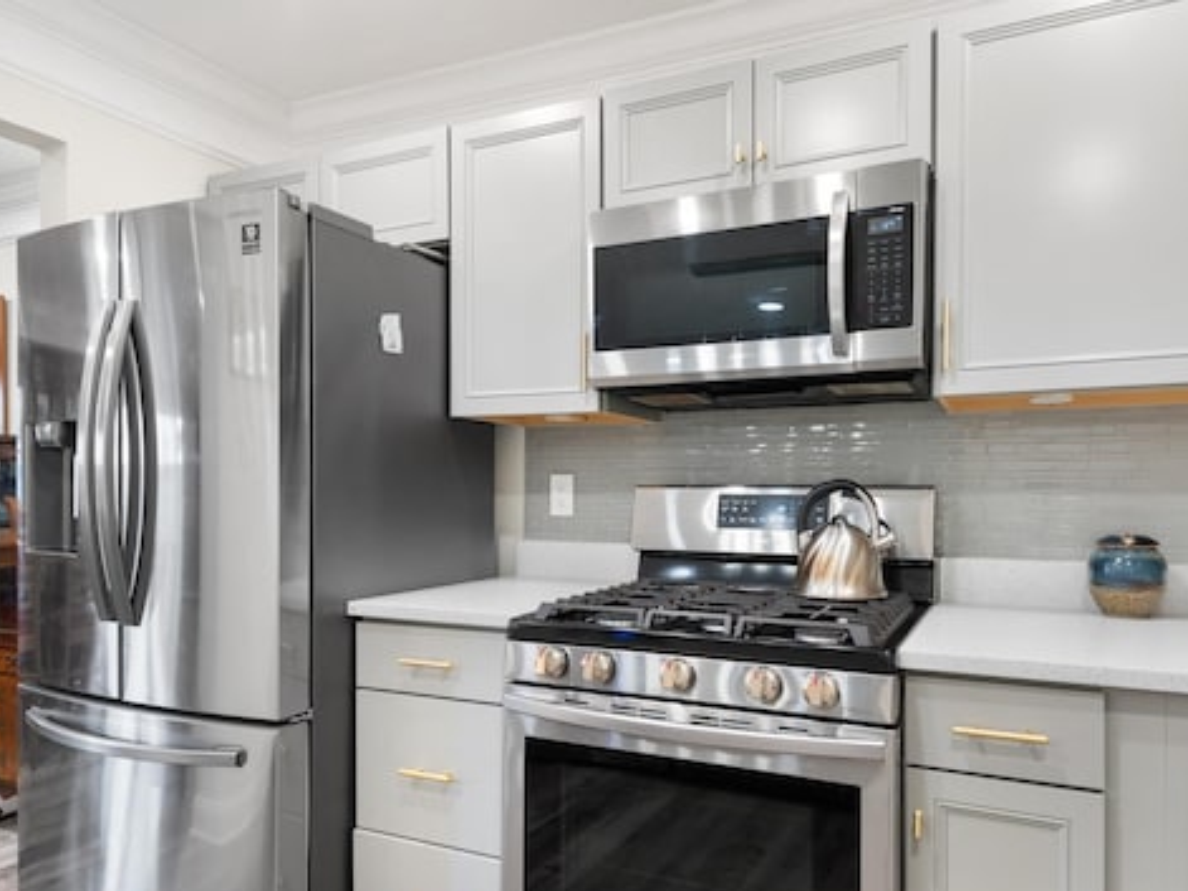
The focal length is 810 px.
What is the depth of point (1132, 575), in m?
1.787
